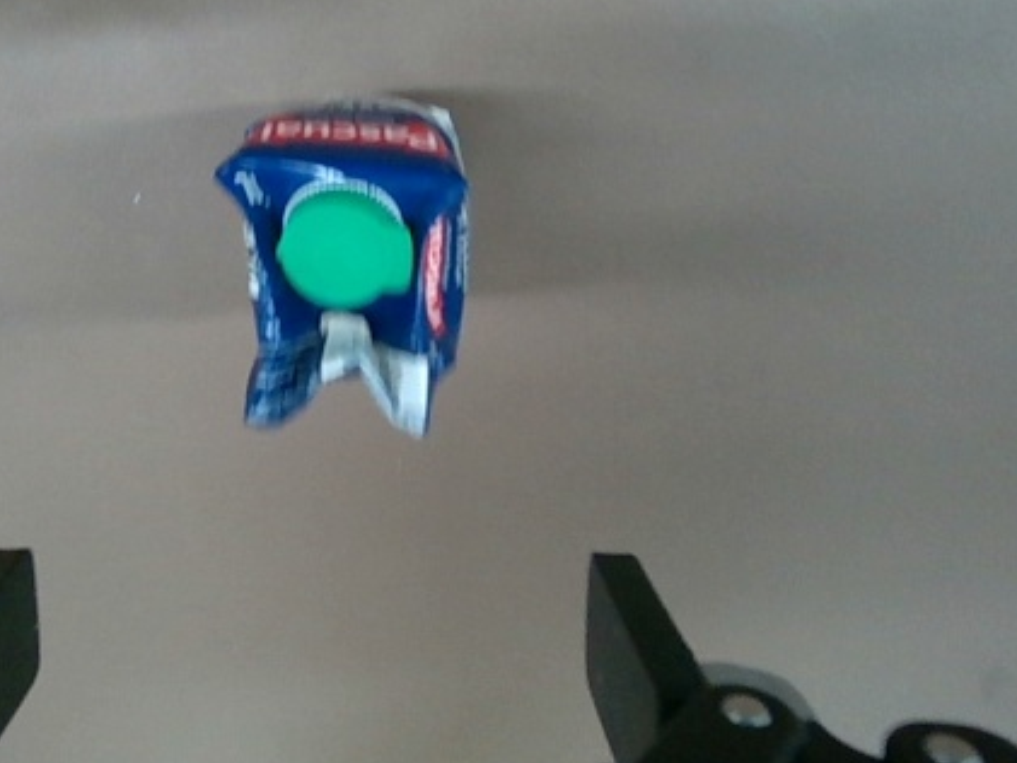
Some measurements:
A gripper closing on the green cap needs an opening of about 35 millimetres.
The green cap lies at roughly 246 millimetres from the camera.
